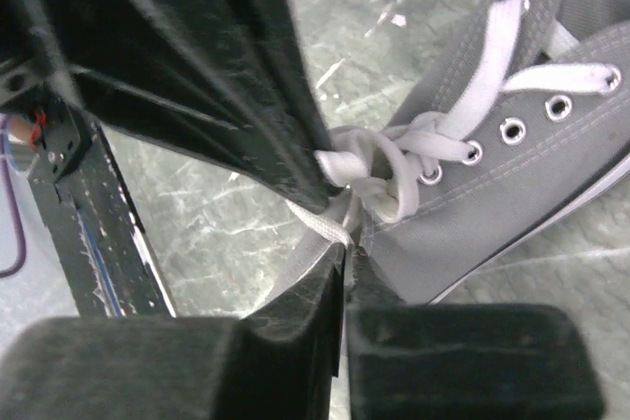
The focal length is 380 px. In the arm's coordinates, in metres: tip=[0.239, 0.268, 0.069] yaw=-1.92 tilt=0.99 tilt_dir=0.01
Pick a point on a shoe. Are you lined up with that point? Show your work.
Shoe: at (570, 81)
Spot straight below the gripper: (405, 245)
Offset right in the picture: about 0.078 m
Offset up in the picture: about 0.058 m
Picture right, in the arm's axes = (cos(yaw), sin(yaw)) = (cos(-1.92), sin(-1.92)) = (-0.342, -0.940)
Picture up, in the arm's axes = (-sin(yaw), cos(yaw)) = (0.940, -0.342)
Move = offset right * picture right + offset up * picture up = 0.078 * (-0.342, -0.940) + 0.058 * (0.940, -0.342) = (0.028, -0.093) m
Goal = tip + move = (0.239, 0.268) + (0.028, -0.093) = (0.267, 0.175) m
Length of the move = sqrt(0.028^2 + (-0.093)^2) = 0.097 m
Lined up (within 0.02 m)? 0.097 >= 0.02, so no
